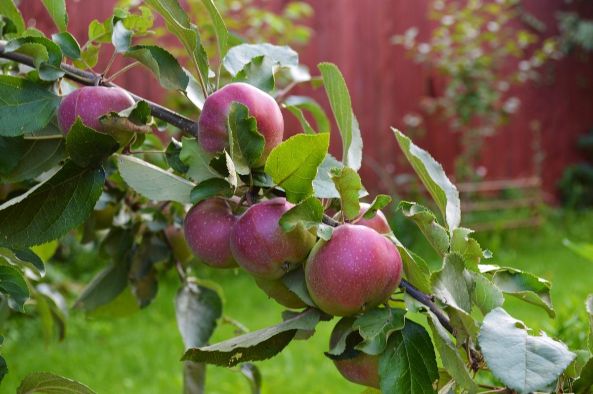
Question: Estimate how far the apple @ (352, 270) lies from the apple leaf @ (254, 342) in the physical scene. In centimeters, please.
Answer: roughly 8.6 cm

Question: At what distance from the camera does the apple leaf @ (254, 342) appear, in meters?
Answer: Close to 0.603 m.

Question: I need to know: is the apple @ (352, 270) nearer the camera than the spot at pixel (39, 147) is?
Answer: yes

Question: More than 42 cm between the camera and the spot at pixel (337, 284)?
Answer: yes

